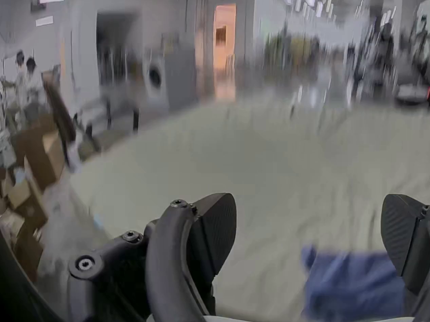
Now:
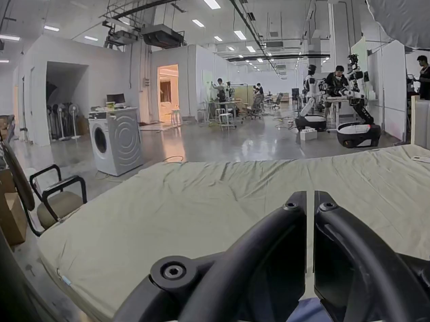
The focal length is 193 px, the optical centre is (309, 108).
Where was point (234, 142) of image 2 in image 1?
[288, 89]
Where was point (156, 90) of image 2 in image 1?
[212, 36]
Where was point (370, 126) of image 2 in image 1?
[429, 91]
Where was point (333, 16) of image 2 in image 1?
out of view
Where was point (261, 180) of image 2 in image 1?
[333, 119]
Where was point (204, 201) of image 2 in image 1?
[274, 132]
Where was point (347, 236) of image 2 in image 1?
on the gripper
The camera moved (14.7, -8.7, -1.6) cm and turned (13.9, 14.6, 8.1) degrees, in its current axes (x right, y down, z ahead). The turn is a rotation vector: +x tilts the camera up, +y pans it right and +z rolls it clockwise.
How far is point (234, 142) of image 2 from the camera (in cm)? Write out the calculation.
Same point in image 1: (288, 89)
Lens distortion: too large to triangulate
Estimated depth ≈ 372.3 cm
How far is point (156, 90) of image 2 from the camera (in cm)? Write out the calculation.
Same point in image 1: (212, 36)
Lens distortion: too large to triangulate
Estimated depth ≈ 593.3 cm
